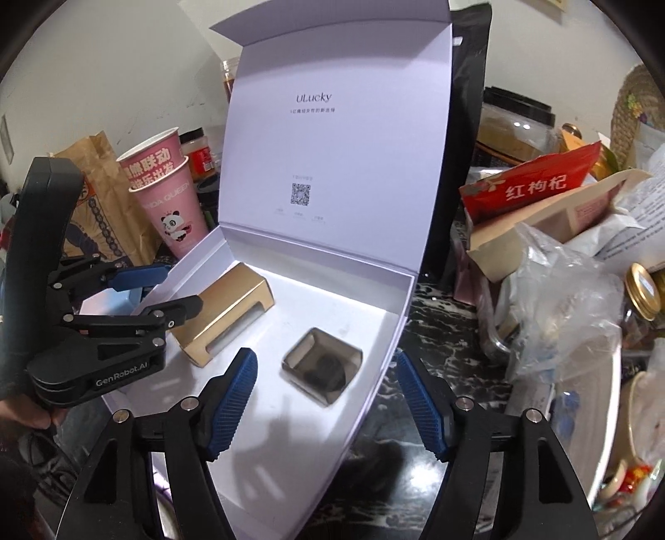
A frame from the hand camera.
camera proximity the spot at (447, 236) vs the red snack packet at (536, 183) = the red snack packet at (536, 183)
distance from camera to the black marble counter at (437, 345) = 214 mm
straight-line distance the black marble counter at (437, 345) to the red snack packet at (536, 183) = 171 mm
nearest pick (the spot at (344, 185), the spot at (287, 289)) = the spot at (344, 185)
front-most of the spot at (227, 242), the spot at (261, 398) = the spot at (261, 398)
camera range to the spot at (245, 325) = 238 mm
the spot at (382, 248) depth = 199 mm
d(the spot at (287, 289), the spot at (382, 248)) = 117 mm
